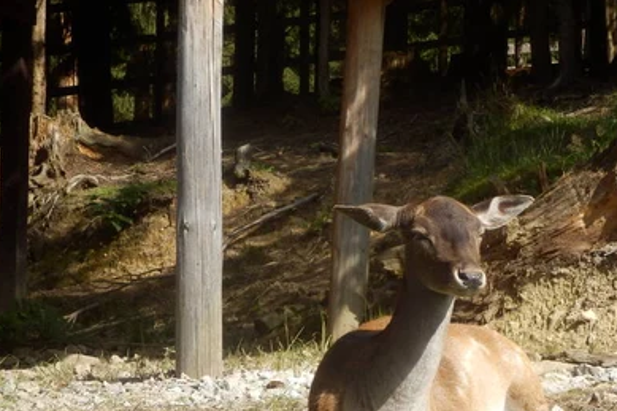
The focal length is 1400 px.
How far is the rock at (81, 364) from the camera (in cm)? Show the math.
Edge pixels: (58, 361), (95, 368)
Physical span ≈ 30.3 cm
Apparent span = sqrt((95 - 58)^2 + (368 - 361)^2) = 38 px
Depth = focal length * physical span / apparent span = 1400 * 30.3 / 38 = 1116.3 cm
